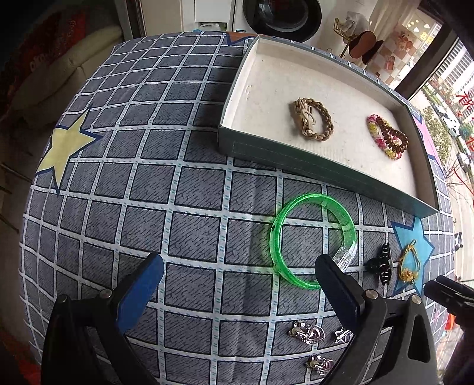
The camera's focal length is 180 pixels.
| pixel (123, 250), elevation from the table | 0.0 inches |
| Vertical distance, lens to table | 5.3 inches |
